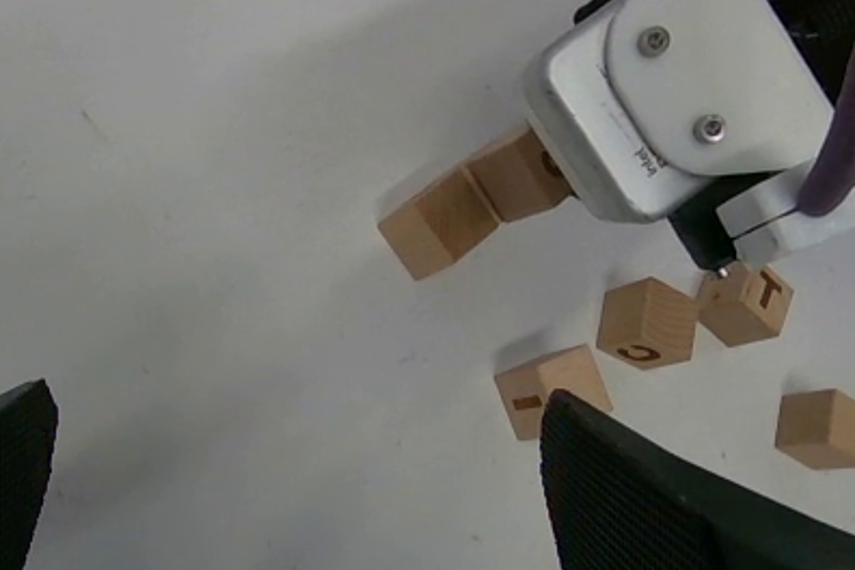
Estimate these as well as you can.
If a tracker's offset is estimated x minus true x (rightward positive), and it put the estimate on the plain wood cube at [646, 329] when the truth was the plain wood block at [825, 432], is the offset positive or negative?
negative

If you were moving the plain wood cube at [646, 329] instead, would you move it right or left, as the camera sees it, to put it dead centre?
left

